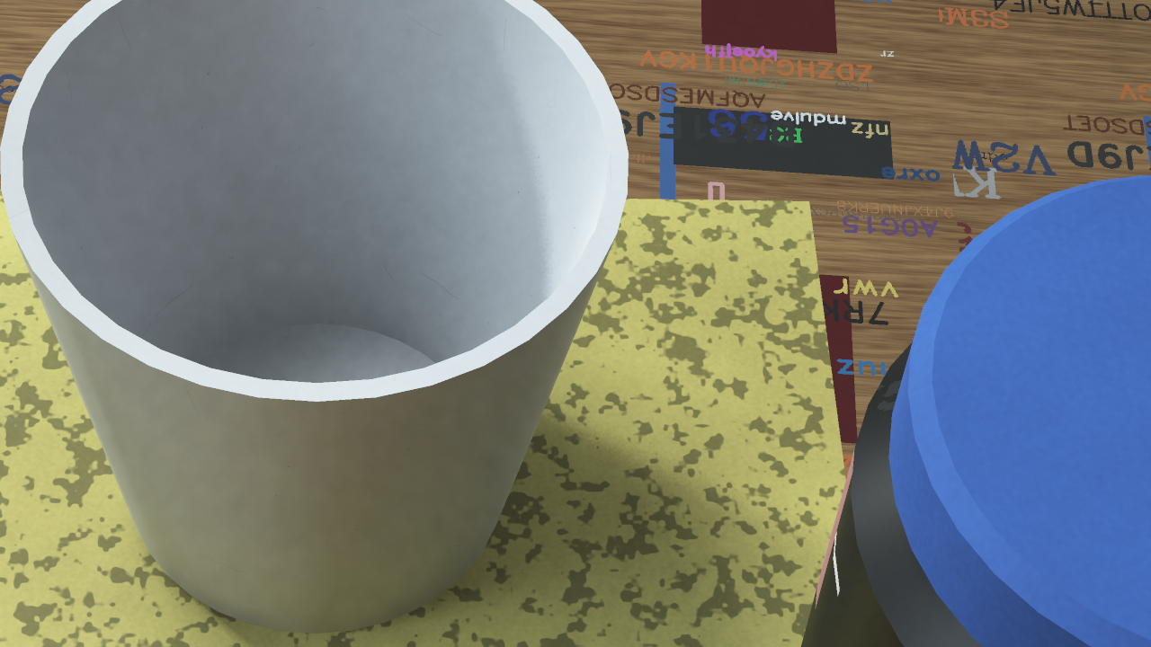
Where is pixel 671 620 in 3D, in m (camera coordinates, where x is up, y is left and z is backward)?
(-0.047, -0.015, -0.422)

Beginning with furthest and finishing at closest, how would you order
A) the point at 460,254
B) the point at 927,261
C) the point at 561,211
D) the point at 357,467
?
the point at 927,261 → the point at 460,254 → the point at 561,211 → the point at 357,467

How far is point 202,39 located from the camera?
1.322 feet

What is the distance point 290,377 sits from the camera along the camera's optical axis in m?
0.441

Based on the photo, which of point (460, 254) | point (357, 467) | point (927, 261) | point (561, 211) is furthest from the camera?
point (927, 261)

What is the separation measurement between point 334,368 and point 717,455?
0.211 ft

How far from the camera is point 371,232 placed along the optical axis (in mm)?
434

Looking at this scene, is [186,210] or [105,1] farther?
[186,210]

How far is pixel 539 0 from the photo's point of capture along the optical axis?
4.908 ft

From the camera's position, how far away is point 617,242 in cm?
46.9

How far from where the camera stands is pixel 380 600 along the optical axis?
16.12 inches

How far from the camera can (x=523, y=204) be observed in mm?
409

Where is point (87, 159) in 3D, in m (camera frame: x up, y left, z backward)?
(0.024, 0.071, -0.395)

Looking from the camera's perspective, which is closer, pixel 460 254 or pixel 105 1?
pixel 105 1

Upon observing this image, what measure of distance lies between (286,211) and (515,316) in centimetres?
4.2

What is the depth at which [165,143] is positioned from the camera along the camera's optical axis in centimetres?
41.0

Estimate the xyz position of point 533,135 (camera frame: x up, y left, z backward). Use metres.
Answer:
(0.028, 0.006, -0.402)

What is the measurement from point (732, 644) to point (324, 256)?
0.091m

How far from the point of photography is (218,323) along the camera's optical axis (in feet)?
1.442

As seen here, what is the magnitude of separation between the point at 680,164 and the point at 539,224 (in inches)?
40.40

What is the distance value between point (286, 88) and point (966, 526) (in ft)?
0.624

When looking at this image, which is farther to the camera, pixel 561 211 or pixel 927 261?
pixel 927 261

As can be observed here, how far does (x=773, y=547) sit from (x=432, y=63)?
95mm
